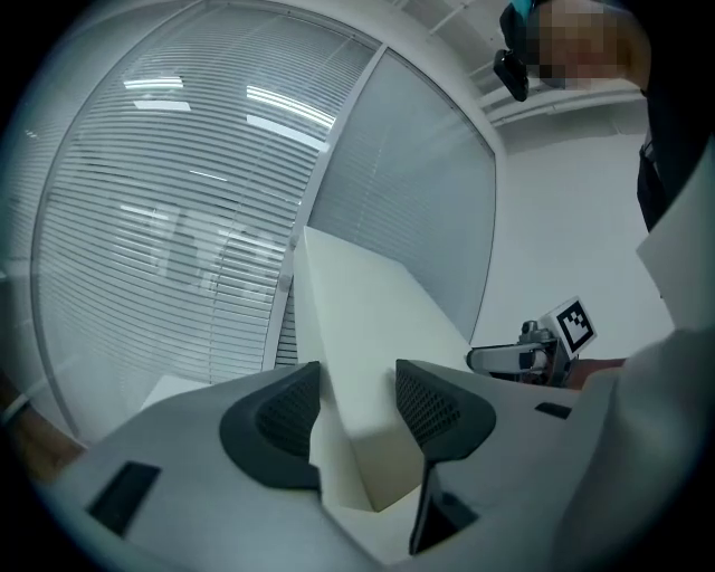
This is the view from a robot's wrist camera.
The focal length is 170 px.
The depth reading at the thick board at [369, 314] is 13.5 centimeters.
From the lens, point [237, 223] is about 36.7 centimeters away.
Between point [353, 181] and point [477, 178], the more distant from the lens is point [477, 178].
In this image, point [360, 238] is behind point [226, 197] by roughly 19.8 centimeters.
